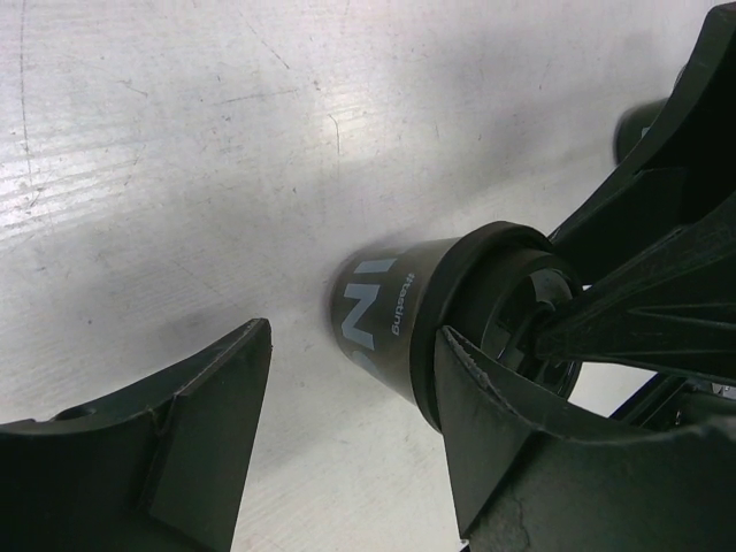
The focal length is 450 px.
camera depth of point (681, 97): 16 centimeters
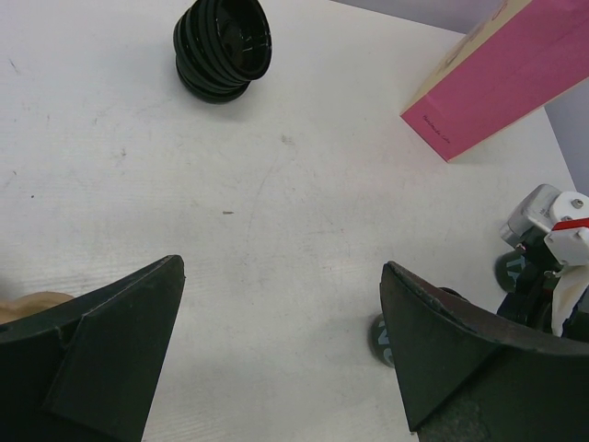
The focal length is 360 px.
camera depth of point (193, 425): 33 centimeters
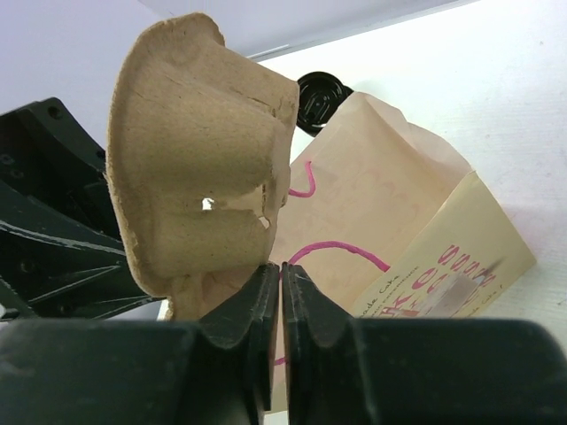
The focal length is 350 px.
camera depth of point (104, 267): 17 centimeters
